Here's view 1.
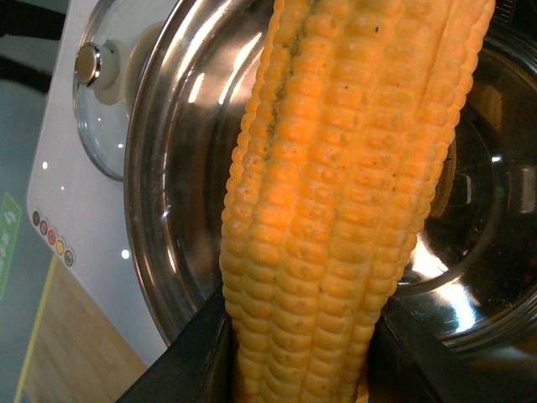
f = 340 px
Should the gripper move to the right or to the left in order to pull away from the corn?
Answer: Left
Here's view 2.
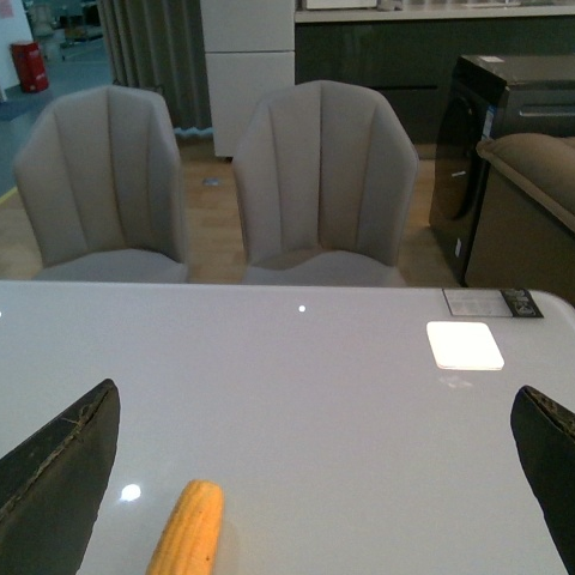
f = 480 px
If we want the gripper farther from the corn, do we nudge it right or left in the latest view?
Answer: Right
